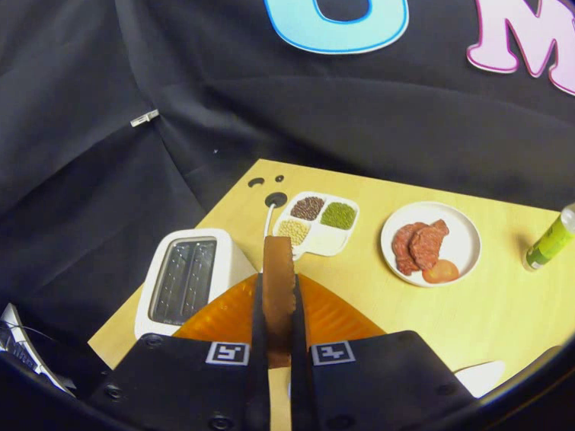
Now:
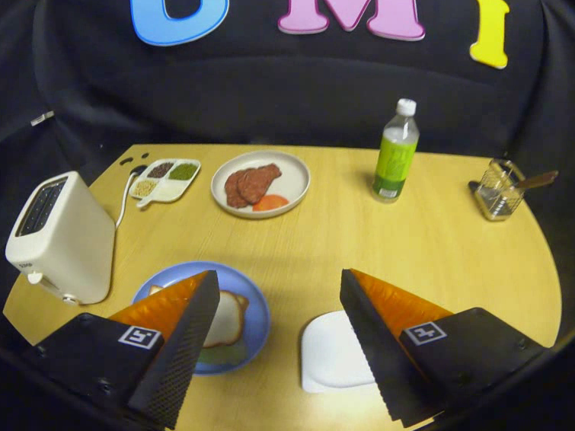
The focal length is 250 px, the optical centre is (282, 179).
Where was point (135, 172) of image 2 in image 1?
[273, 203]
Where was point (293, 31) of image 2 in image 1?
[483, 67]
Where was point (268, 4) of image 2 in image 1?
[454, 26]
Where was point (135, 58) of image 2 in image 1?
[272, 62]
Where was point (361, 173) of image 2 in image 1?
[516, 234]
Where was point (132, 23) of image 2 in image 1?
[269, 16]
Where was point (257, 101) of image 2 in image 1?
[426, 137]
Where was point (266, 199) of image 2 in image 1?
[438, 265]
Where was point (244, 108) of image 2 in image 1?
[409, 142]
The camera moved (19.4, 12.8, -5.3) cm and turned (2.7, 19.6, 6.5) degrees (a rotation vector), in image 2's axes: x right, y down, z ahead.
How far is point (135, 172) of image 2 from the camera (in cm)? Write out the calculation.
Same point in image 1: (273, 203)
Lens distortion: too large to triangulate
Depth ≈ 61.0 cm
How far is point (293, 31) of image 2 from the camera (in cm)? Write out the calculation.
Same point in image 1: (483, 67)
Lens distortion: too large to triangulate
Depth ≈ 48.7 cm
